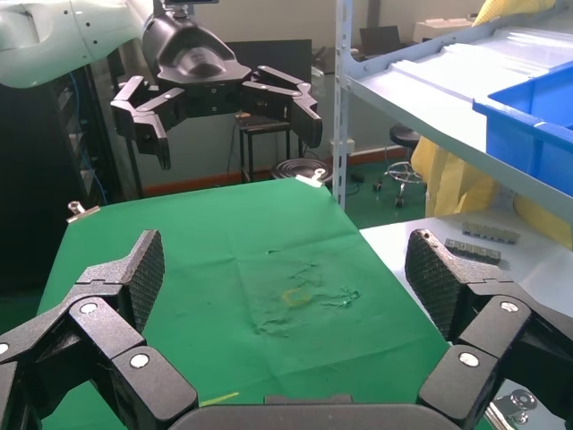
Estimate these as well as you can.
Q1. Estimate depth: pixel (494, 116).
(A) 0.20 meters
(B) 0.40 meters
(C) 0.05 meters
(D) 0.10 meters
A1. (B)

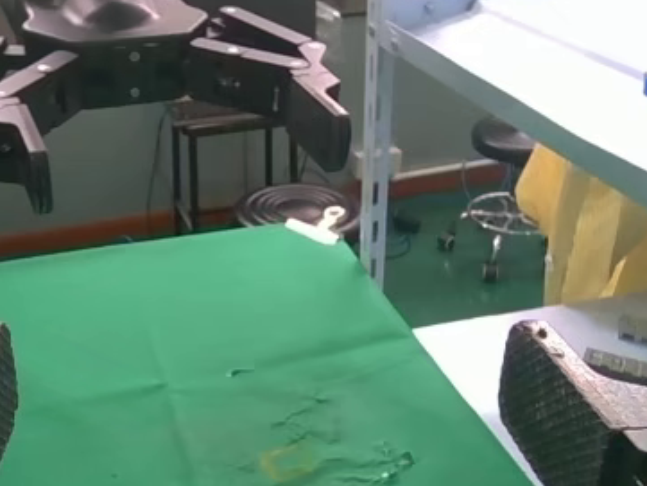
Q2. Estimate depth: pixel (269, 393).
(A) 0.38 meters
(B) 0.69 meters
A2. (B)

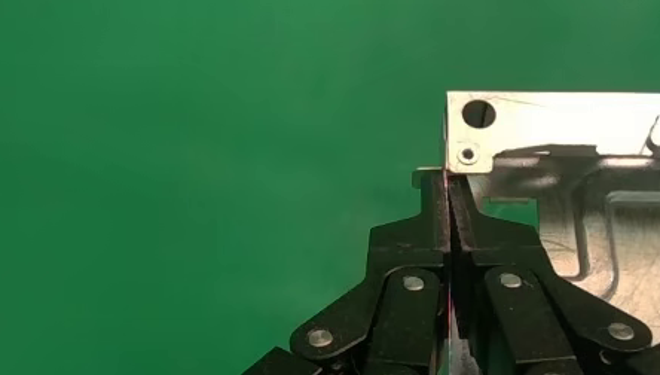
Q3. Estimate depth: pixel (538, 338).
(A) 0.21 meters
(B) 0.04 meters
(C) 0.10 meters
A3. (C)

